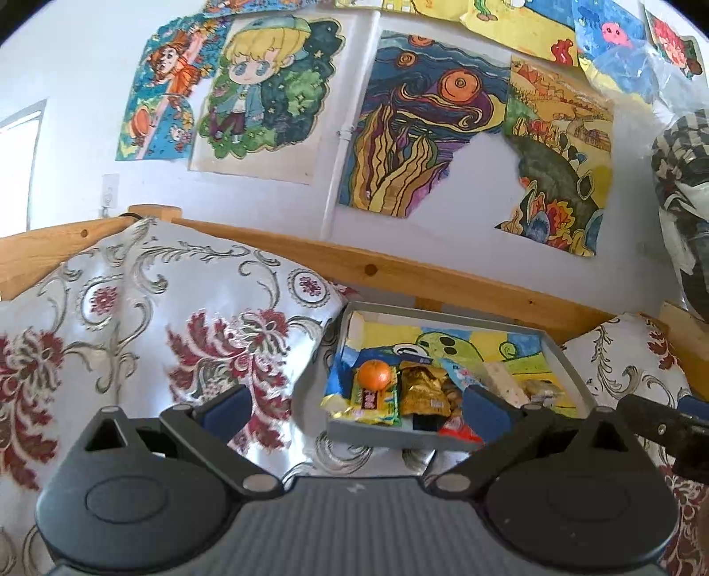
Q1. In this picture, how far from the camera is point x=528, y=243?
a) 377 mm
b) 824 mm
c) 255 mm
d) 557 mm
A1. d

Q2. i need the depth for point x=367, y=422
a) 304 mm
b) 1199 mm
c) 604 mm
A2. a

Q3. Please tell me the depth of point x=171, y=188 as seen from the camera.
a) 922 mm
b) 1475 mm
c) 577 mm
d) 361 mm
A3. c

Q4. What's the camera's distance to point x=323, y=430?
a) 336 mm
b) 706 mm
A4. a

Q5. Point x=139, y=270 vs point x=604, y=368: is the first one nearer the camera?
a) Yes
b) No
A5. a

